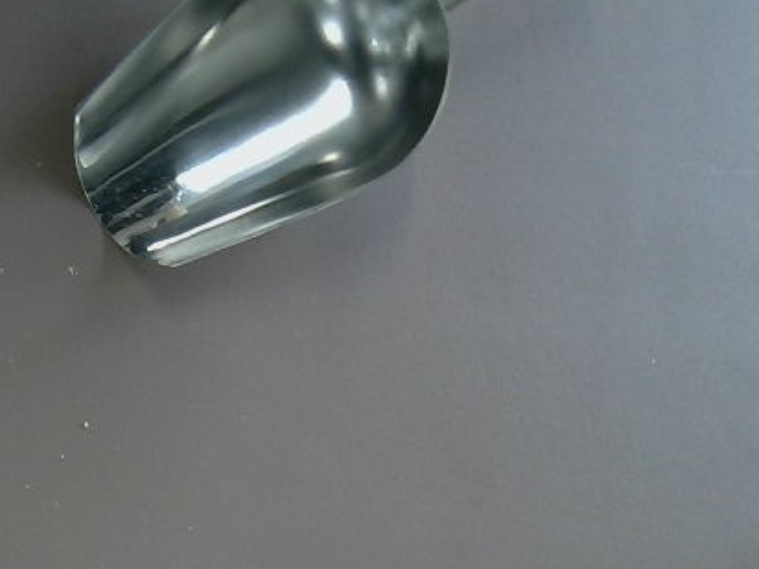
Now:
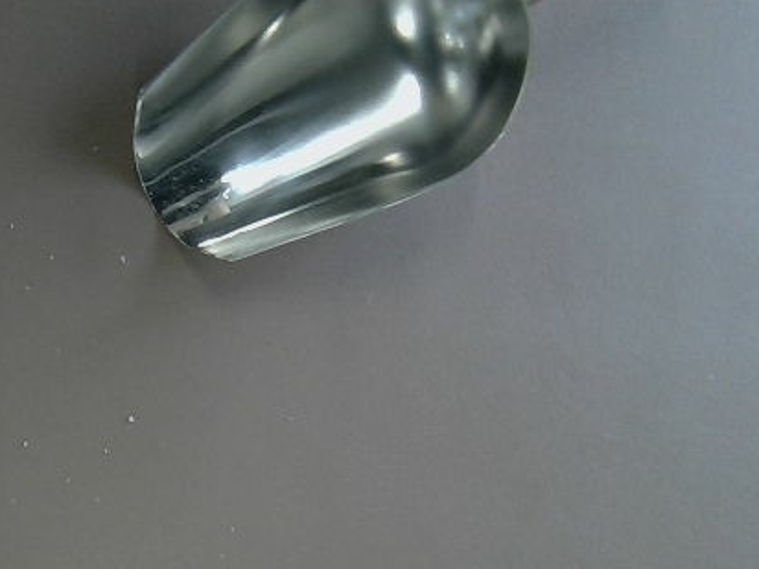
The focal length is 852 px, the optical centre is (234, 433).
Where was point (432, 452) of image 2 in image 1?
[382, 445]
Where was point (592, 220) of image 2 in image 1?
[528, 213]
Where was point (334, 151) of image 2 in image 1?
[270, 157]
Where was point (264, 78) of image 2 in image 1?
[198, 88]
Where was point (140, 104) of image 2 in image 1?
[79, 119]
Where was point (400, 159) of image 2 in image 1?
[339, 159]
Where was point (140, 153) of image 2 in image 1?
[84, 164]
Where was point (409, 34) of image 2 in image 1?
[337, 40]
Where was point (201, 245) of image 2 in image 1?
[148, 251]
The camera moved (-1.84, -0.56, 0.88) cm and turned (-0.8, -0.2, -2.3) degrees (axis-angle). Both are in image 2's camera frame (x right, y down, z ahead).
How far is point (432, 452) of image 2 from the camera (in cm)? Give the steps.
In image 1: (382, 445)
Lens distortion: small
With the camera's turn undone = (382, 445) rotated by (0.8, 0.2, 2.3) degrees = (385, 439)
Disparity in x = 385 − 432 = -47 px
Pixels from centre = 385 − 234 = 151 px
Depth = (focal length × move right − pixels from centre × move ahead) / disparity = (852 × (-1.84) − 151 × 0.88) / (-47) = (-1567.68 − 132.88) / (-47) = -1700.56 / (-47) = 36.2 cm
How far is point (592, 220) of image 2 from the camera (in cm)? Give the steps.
In image 1: (528, 213)
Lens distortion: small
With the camera's turn undone = (528, 213) rotated by (0.8, 0.2, 2.3) degrees = (541, 212)
Disparity in x = 541 − 592 = -51 px
Pixels from centre = 541 − 234 = 307 px
Depth = (focal length × move right − pixels from centre × move ahead) / disparity = (852 × (-1.84) − 307 × 0.88) / (-51) = (-1567.68 − 270.16) / (-51) = -1837.84 / (-51) = 36.0 cm
